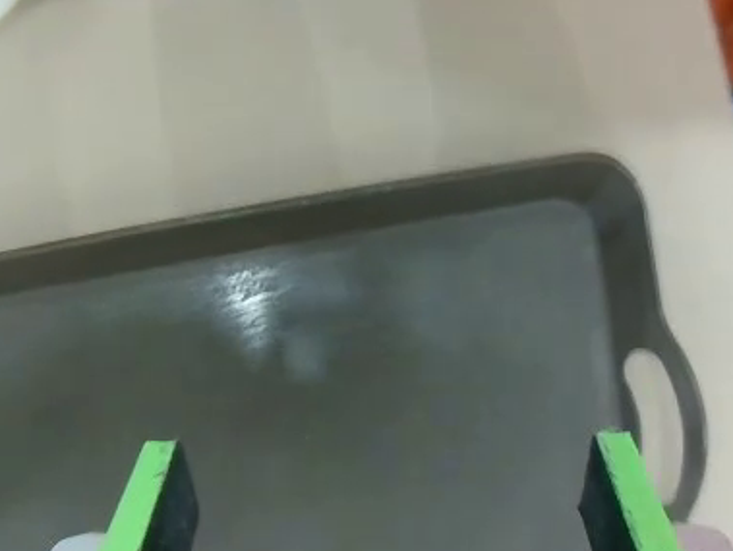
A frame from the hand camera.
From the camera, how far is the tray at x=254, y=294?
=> Roughly 32.9 cm.
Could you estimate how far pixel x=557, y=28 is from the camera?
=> Close to 34.1 cm.
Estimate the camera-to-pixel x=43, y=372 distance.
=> Roughly 32.1 cm from the viewpoint.
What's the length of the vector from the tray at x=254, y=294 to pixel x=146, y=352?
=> roughly 6.0 cm
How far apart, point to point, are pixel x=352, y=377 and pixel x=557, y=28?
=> They're about 20.7 cm apart.
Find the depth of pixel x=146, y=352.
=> Close to 32.5 cm.
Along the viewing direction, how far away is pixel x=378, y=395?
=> That's 33.6 cm.
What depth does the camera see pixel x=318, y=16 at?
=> I'd estimate 33.0 cm.
